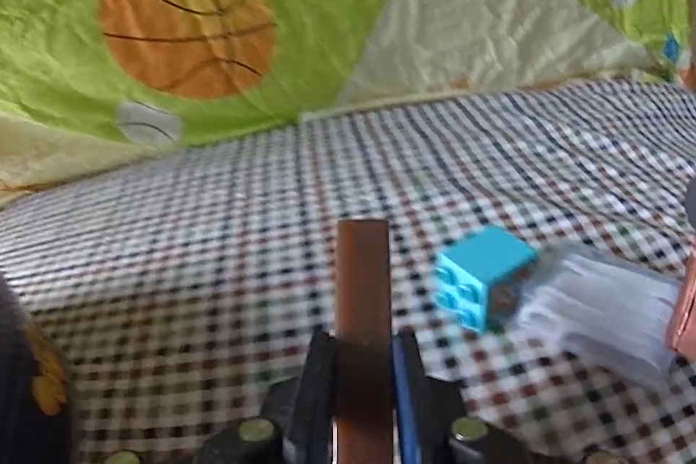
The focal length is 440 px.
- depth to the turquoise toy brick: 187 mm
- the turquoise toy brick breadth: 43 mm
